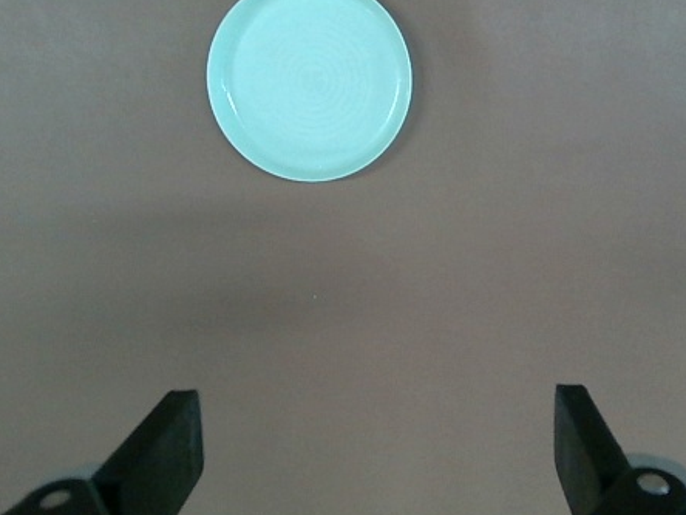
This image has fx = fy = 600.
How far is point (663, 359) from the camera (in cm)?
59.1
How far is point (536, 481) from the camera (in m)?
0.608
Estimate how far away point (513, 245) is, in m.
0.576
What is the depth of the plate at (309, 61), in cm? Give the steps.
True size: about 18.6 cm
Edges: (207, 78), (411, 78)
Size in pixels = 411 - 207 = 204 px
Depth = focal length * true size / size in pixels = 600 * 18.6 / 204 = 54.7 cm
